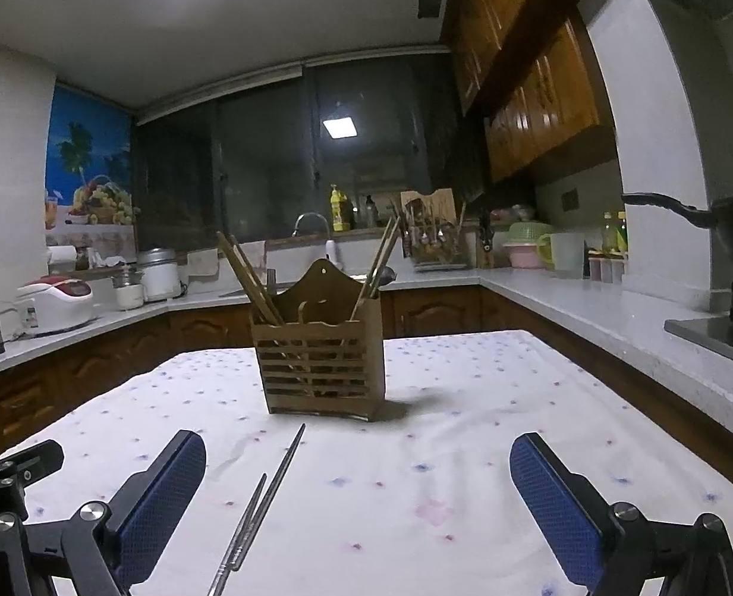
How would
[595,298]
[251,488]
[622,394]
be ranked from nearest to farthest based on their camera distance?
[251,488], [622,394], [595,298]

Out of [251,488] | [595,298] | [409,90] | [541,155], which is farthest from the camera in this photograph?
[409,90]

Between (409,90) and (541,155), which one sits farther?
(409,90)

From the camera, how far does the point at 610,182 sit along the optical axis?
1162mm

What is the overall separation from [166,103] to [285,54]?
0.96 m

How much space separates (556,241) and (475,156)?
3.640ft

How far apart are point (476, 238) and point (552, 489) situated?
1835 mm

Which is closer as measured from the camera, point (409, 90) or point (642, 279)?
point (642, 279)

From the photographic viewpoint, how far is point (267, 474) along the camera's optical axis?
0.29 meters

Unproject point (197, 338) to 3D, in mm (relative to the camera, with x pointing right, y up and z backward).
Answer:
(-781, -178, -1559)

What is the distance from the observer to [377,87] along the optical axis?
2.05 metres

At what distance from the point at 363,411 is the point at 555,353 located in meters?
0.34

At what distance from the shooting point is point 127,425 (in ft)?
1.29

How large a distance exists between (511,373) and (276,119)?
7.311ft

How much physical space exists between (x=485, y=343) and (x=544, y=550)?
498 mm

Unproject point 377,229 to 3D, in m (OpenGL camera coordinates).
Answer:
(0.062, 0.372, -1.964)

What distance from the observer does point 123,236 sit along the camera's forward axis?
2057mm

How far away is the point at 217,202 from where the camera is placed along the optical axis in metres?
2.23

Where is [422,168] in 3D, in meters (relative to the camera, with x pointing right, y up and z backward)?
(0.330, 0.768, -2.053)

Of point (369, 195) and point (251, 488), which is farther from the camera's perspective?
point (369, 195)

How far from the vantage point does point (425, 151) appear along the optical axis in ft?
6.72

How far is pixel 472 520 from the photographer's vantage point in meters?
0.21

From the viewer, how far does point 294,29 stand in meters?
1.67
